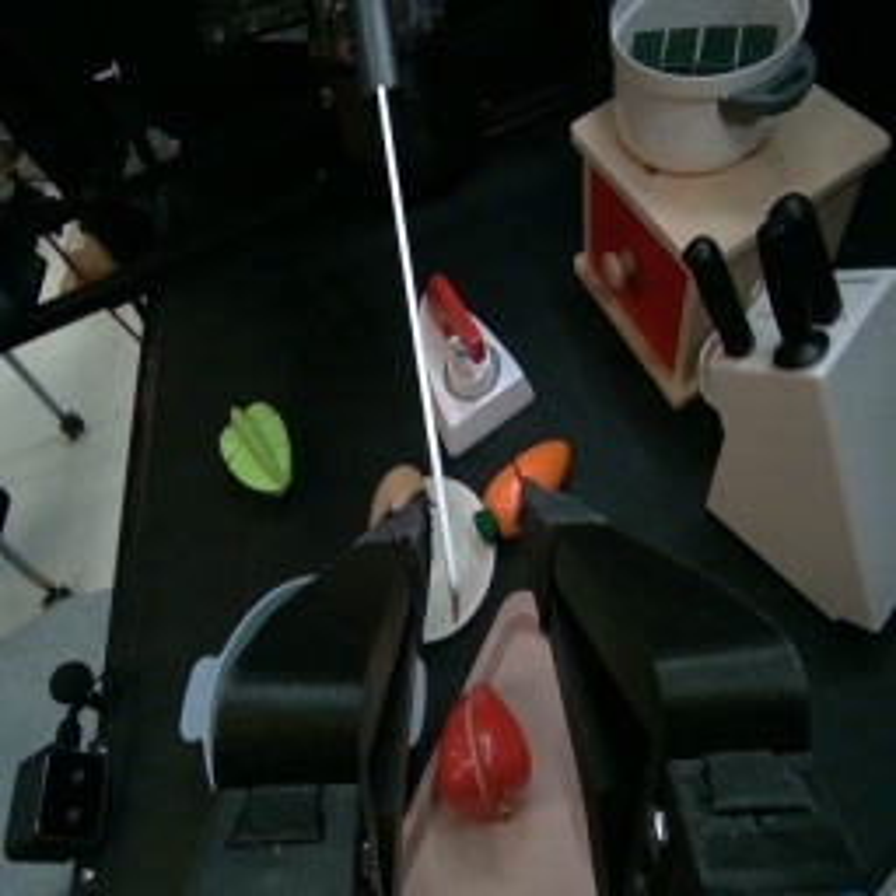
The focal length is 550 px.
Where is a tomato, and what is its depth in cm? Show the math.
Pixel: (488, 747)
Edge pixels: (439, 754), (530, 754)
Apparent size = 530 - 439 = 91 px
Physical size ≈ 5.0 cm
Depth = focal length × physical size / apparent size = 550 × 5.0 / 91 = 30.2 cm
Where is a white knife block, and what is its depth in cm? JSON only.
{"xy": [813, 404], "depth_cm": 26.5}
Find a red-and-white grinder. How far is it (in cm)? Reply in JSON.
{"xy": [488, 397], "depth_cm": 43.5}
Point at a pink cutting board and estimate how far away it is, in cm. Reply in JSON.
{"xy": [533, 824], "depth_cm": 31.5}
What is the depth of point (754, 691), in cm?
7.1
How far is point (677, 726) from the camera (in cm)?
7.0
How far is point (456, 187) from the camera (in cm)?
62.2
